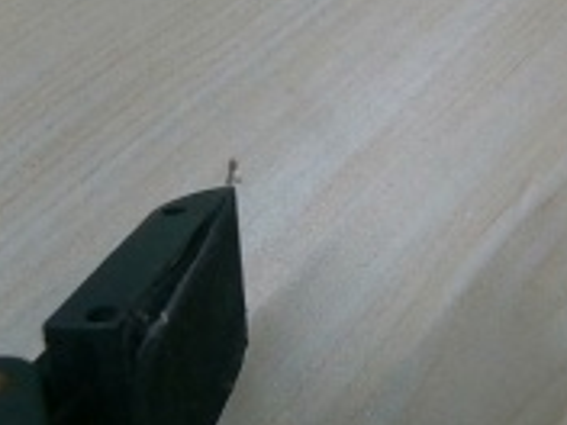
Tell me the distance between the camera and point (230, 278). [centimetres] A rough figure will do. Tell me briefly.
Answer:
Depth: 9cm.
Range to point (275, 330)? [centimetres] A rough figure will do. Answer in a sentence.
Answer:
That's 12cm.
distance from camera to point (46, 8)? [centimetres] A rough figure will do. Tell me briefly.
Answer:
15cm from the camera.
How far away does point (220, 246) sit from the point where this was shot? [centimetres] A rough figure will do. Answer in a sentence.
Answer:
The camera is 9cm from point (220, 246).
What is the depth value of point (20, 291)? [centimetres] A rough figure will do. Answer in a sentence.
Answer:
It's roughly 13cm from the lens.
